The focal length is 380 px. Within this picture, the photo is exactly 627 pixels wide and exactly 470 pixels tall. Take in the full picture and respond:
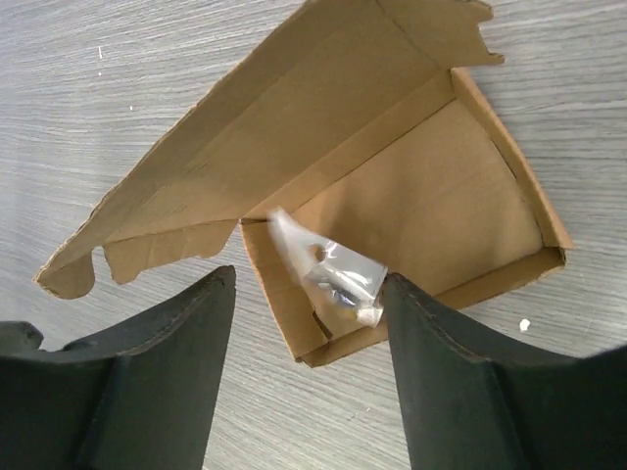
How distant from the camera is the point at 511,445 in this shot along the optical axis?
0.199 feet

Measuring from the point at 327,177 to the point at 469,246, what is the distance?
0.077 m

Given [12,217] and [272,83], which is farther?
[12,217]

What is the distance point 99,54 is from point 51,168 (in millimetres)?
129

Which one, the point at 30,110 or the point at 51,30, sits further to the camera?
the point at 30,110

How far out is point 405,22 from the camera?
9.7cm

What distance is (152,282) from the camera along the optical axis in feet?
0.974

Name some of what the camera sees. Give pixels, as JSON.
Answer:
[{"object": "small clear packet", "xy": [338, 277]}]

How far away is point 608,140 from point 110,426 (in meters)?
0.180

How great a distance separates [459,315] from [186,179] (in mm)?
92

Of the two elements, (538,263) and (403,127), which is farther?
(403,127)

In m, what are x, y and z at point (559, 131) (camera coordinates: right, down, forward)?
(0.098, -0.041, 0.152)

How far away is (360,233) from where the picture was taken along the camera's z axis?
0.200 meters

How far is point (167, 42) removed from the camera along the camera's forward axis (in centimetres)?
27.4

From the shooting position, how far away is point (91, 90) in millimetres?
329

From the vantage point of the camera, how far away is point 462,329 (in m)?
0.090

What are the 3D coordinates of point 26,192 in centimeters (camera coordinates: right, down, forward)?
(-30.8, -4.5, 40.5)

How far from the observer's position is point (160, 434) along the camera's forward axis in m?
0.082
